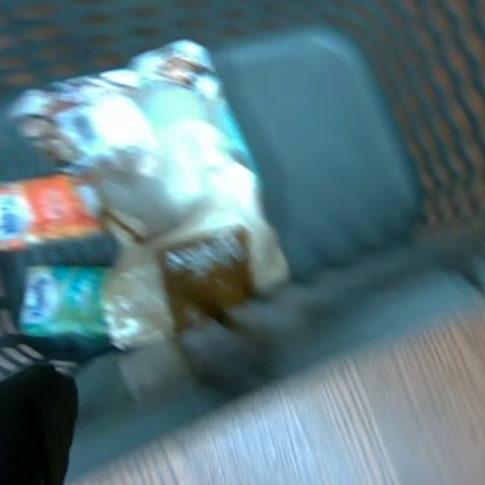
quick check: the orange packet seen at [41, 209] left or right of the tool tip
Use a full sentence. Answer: Relative to my fingers, the orange packet seen at [41, 209] is on my left.
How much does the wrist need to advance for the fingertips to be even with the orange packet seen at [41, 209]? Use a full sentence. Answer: The fingertips would draw even with the orange packet seen at [41, 209] after a forward move of 26.1 cm.
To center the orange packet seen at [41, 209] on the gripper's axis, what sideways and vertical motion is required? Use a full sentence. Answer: The in-plane displacement from the gripper axis to the orange packet seen at [41, 209] amounts to 19.6 cm to the left and 7.9 cm down.
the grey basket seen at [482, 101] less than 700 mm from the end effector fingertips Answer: yes
